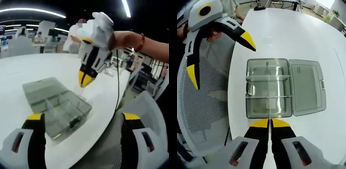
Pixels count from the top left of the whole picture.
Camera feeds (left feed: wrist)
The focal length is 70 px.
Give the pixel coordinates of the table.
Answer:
[8, 81]

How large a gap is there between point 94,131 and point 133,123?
17.4cm

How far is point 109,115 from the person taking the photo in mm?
286

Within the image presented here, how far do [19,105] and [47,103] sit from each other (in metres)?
0.129

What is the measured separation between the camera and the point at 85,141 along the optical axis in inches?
6.76

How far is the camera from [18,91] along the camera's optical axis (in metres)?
0.239

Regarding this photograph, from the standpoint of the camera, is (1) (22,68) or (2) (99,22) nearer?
(2) (99,22)

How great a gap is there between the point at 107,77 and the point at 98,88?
0.953 ft

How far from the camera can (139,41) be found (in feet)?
0.494

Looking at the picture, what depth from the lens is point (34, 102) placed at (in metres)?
0.189

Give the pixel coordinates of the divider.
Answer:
[81,92]

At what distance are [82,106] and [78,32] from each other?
0.205 meters

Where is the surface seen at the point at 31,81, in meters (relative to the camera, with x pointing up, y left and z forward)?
(0.016, 0.289, 0.336)

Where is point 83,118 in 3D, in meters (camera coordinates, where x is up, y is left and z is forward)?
(-0.119, 0.004, 0.241)

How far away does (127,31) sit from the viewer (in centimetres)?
14.9

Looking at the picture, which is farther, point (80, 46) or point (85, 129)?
point (80, 46)

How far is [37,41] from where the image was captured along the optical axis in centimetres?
269.8

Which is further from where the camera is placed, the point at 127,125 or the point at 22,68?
the point at 22,68

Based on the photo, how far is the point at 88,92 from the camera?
393 mm
